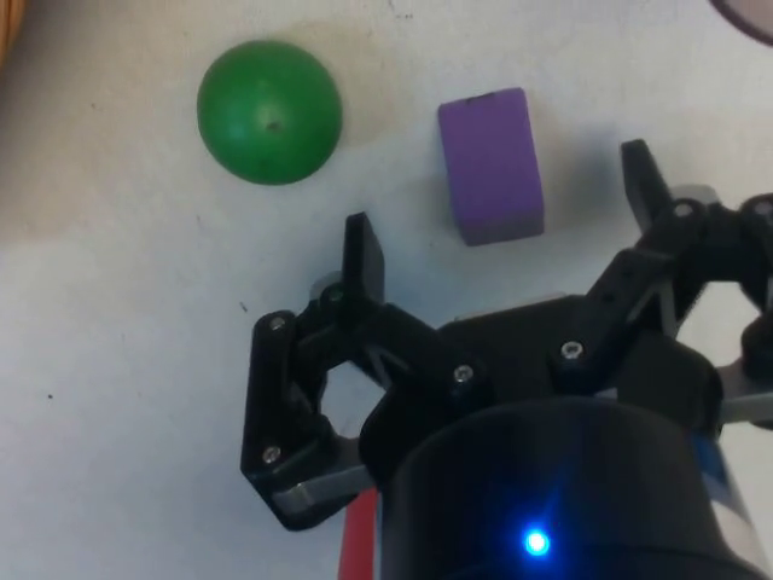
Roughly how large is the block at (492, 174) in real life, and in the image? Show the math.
Actual size ≈ 5.1 cm
Opposite edges: (479, 96), (503, 241)
Size in the image = √((503 − 479)² + (241 − 96)²) = 147 px
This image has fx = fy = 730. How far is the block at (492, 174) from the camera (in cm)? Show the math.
Distance = focal length × actual size / size in the image = 730 × 5.1 / 147 = 25.3 cm
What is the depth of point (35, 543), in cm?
42.8
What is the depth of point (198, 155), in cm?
26.3
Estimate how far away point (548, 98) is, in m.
0.24
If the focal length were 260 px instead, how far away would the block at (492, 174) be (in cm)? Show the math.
Distance = focal length × actual size / size in the image = 260 × 5.1 / 147 = 9.0 cm
